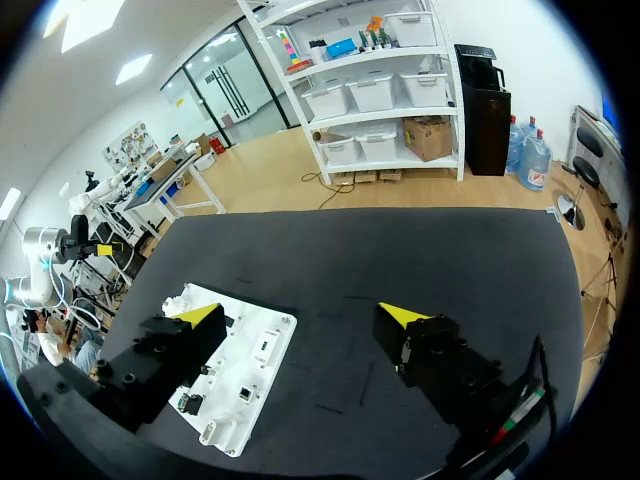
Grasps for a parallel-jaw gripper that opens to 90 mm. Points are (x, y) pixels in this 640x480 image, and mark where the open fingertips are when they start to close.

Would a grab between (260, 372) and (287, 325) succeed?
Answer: Yes

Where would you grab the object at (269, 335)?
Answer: [[252, 336], [293, 358]]

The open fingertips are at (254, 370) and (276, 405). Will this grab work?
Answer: No

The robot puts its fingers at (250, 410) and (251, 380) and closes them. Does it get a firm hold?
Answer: Yes

